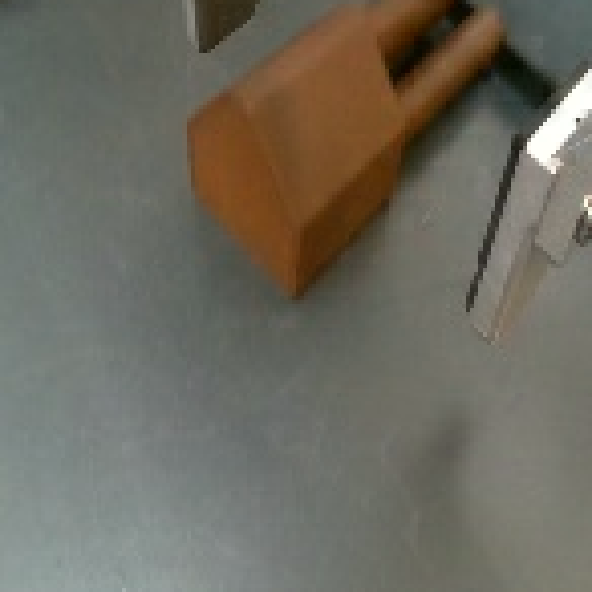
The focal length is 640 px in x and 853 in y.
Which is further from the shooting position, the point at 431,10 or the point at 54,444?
the point at 431,10

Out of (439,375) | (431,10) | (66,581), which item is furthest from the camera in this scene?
(431,10)

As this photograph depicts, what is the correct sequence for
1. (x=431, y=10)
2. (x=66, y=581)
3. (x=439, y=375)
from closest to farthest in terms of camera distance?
(x=66, y=581)
(x=439, y=375)
(x=431, y=10)

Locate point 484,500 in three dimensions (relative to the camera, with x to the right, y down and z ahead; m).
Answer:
(0.041, 0.033, 0.138)

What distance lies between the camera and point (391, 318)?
6.28 inches

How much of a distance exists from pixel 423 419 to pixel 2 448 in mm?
93

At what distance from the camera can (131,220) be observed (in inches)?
6.65

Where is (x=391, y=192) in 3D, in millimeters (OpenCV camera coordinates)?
(27, -22, 176)

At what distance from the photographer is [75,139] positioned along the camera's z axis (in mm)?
182

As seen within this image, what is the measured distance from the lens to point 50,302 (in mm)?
155

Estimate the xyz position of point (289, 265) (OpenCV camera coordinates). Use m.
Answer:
(-0.001, -0.006, 0.152)

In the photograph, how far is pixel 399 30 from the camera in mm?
169

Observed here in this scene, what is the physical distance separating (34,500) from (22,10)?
0.438 feet

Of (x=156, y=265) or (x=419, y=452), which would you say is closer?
(x=419, y=452)

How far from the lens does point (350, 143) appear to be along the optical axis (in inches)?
5.98

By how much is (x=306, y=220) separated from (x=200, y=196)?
38mm

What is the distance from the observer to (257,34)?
0.689 ft

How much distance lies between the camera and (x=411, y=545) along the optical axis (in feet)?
0.435

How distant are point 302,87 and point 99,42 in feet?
0.301

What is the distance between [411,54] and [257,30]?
0.170 ft

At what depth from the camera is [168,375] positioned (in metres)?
0.148

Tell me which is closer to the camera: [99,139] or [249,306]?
[249,306]

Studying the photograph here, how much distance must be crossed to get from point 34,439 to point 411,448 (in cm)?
8.3
